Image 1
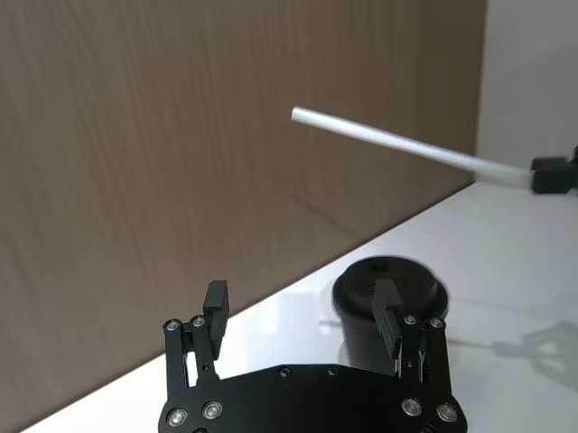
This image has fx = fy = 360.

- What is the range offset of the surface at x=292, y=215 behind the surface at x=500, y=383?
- approximately 6.2 inches
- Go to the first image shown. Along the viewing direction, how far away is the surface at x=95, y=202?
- approximately 11.4 inches
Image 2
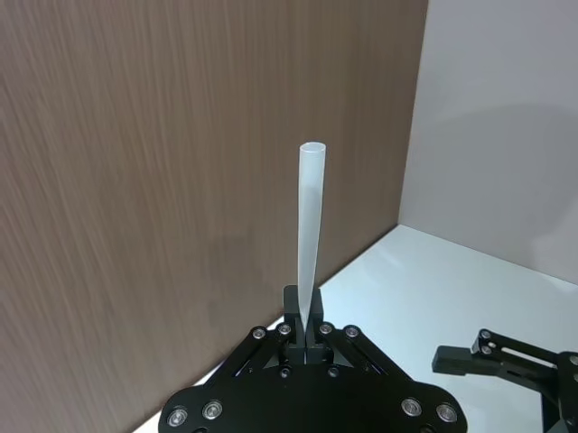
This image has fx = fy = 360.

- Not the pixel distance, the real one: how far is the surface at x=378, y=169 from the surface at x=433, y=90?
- approximately 5.7 inches
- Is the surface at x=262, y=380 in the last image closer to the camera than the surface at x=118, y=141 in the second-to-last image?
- yep
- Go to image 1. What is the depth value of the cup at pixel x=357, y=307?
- approximately 9.7 inches
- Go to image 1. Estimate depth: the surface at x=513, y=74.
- approximately 24.1 inches
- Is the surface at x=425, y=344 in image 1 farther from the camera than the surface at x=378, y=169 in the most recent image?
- nope
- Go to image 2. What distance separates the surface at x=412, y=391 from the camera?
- approximately 4.5 inches
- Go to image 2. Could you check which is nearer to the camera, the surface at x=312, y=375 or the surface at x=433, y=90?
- the surface at x=312, y=375
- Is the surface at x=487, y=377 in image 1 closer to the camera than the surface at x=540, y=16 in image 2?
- yep
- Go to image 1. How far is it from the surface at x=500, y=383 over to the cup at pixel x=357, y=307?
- approximately 4.9 inches
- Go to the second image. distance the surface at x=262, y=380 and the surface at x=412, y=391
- approximately 1.9 inches
